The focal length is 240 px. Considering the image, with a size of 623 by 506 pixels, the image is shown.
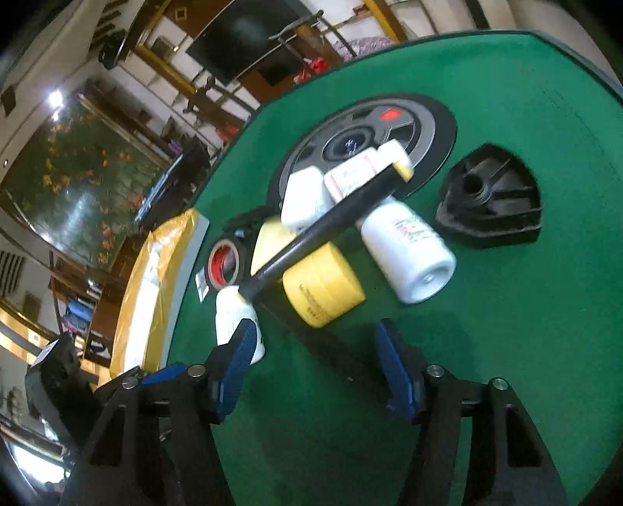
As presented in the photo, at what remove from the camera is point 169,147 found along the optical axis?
102.17 inches

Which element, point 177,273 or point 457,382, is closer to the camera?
point 457,382

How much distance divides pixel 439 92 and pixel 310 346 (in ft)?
0.956

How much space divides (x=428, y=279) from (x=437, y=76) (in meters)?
0.297

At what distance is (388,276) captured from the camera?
117mm

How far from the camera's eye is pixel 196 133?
2.575 metres

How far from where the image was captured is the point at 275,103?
0.555 meters

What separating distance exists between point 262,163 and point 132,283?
329 millimetres

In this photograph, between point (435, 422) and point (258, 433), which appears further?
point (258, 433)

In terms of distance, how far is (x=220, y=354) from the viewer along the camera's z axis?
0.284 feet

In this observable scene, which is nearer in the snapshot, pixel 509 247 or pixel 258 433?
pixel 509 247

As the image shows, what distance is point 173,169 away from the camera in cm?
156.9

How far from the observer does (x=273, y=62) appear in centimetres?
164.2

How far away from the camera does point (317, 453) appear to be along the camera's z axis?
0.105 m

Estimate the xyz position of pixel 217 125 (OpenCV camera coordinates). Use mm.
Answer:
(-562, -808, 1159)

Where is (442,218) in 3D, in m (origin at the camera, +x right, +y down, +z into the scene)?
(0.074, -0.025, 0.120)

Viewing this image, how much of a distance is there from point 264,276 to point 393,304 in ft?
0.263

